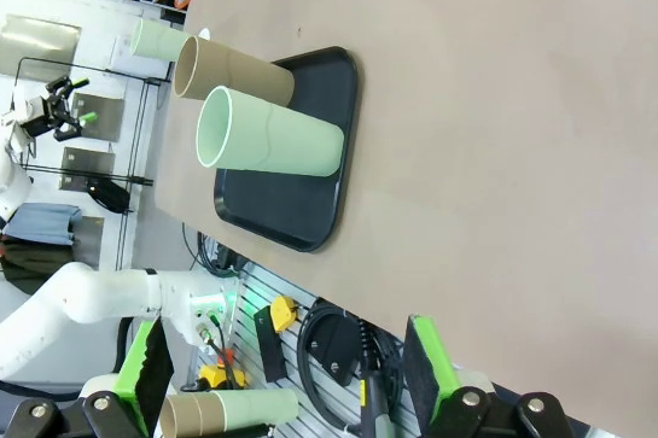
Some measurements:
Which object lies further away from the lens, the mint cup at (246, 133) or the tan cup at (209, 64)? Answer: the tan cup
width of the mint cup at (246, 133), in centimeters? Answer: about 7.1cm
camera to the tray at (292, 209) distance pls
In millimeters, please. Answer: about 592mm
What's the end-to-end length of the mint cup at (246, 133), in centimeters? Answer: about 17.1cm
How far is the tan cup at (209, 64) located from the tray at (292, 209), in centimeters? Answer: about 22.1cm
